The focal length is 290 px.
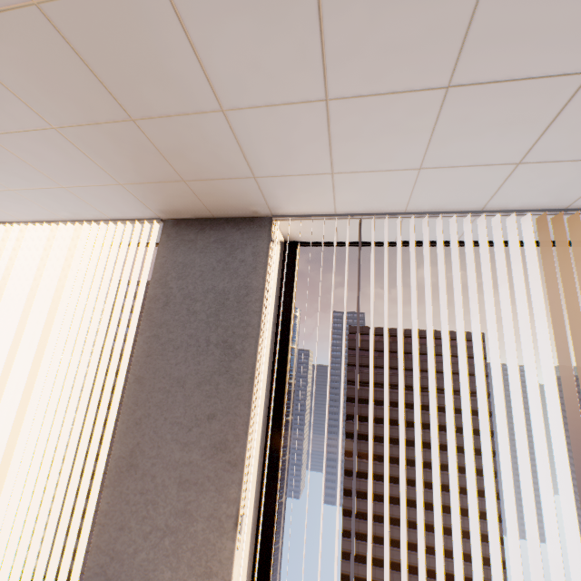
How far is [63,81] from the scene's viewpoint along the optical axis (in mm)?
1327

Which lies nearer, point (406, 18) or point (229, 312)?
point (406, 18)

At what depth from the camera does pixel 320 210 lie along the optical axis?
2.18 meters

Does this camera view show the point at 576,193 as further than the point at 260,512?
No

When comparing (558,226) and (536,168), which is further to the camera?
(558,226)

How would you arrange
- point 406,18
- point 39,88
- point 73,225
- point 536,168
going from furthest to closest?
point 73,225, point 536,168, point 39,88, point 406,18

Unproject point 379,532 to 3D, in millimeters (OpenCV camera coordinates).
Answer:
(14558, 39793, 47781)

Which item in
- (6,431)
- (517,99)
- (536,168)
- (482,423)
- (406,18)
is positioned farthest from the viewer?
(6,431)

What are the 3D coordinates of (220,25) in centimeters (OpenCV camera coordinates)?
(-26, -96, 106)

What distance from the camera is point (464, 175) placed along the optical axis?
5.57ft

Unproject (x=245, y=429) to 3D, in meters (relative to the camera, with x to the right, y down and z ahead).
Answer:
(-0.30, 0.92, 1.93)

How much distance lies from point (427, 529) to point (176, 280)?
207 feet

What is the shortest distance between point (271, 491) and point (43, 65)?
282 cm

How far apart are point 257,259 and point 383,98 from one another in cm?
133

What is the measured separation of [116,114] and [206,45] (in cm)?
67

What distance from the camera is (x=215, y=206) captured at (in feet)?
7.43

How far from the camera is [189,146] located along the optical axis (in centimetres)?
166

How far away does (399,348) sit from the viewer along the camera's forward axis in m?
55.1

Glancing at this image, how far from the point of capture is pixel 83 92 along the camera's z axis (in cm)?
137

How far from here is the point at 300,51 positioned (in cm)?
112

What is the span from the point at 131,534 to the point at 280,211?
241cm

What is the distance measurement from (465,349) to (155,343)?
61330 mm

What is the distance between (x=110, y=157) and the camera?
1811 millimetres
